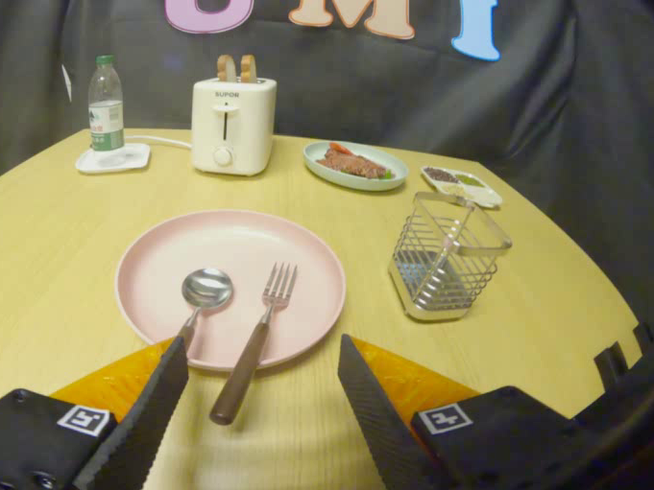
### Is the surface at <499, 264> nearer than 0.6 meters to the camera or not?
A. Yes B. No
A. Yes

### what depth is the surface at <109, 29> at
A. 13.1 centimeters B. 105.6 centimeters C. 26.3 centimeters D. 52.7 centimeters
D. 52.7 centimeters

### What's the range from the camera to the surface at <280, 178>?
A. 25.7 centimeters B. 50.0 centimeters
B. 50.0 centimeters

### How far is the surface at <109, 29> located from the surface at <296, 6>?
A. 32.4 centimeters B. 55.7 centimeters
B. 55.7 centimeters

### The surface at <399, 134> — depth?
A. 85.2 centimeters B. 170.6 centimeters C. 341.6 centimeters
A. 85.2 centimeters

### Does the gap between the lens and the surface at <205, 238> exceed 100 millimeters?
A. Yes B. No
A. Yes

